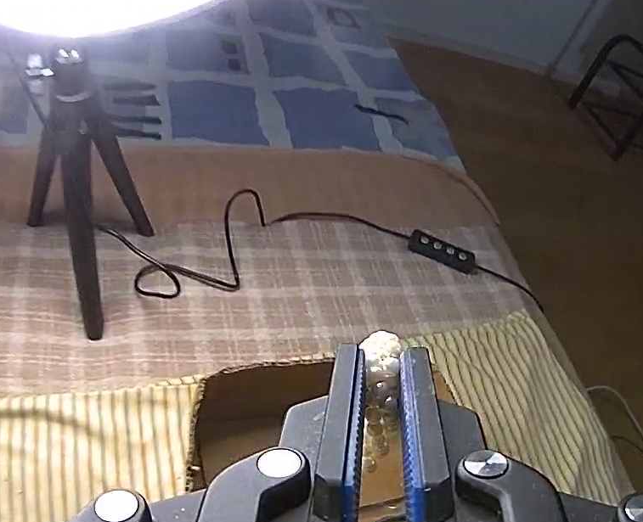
Operator: Which is further into the scene, the surface at (426, 15) or the surface at (359, 213)?
(1) the surface at (359, 213) (2) the surface at (426, 15)
Robot: 2
Operator: In this picture, how far from the camera is the surface at (441, 39)?
(1) 1.757 m (2) 1.003 m (3) 0.572 m (4) 0.327 m
Robot: 1
Operator: How far off is the surface at (510, 451) from whoever took this picture?
(1) 0.385 m (2) 0.255 m
Robot: 1
Operator: Which is the closer of the two, the surface at (231, 250) or the surface at (238, 34)?
(1) the surface at (231, 250) (2) the surface at (238, 34)
Robot: 1
